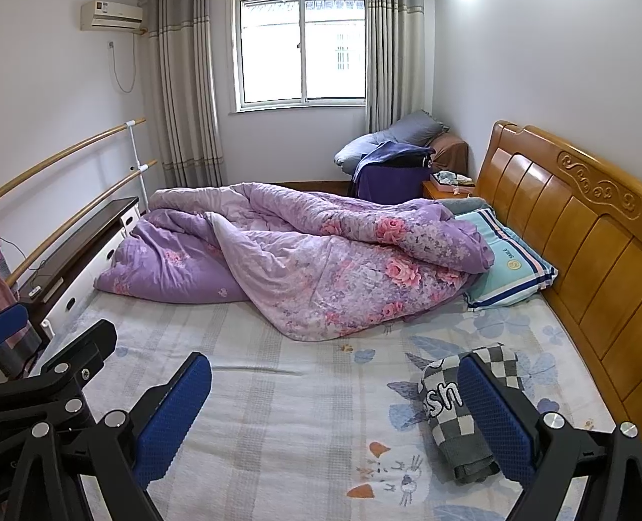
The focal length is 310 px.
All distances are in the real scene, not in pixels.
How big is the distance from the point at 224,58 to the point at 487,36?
8.391ft

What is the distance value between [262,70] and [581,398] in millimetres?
3675

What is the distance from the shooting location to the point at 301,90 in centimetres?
296.4

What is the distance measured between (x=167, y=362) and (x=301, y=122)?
2878mm

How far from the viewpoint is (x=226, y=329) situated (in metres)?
1.00

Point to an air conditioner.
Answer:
(110, 15)

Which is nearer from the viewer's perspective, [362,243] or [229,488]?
[229,488]

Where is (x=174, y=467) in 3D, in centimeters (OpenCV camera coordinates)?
(-37.6, 51.3, 57.4)

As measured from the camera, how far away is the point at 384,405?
741mm

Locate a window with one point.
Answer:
(303,45)

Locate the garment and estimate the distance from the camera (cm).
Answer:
(452, 419), 60.1 cm

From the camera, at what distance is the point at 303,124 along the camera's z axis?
308.6cm

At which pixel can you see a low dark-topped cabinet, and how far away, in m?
(83, 250), 1.767 m

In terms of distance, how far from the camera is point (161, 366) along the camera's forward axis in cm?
84.9

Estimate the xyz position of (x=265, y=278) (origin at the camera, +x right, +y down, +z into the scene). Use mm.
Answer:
(-195, 63, 1068)

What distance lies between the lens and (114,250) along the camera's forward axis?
212.0 cm

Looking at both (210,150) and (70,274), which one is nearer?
(70,274)

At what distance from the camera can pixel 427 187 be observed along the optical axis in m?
2.08

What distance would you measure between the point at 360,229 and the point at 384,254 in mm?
143

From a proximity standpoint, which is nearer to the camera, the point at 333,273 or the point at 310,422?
the point at 310,422

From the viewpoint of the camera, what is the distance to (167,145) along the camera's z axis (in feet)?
10.08
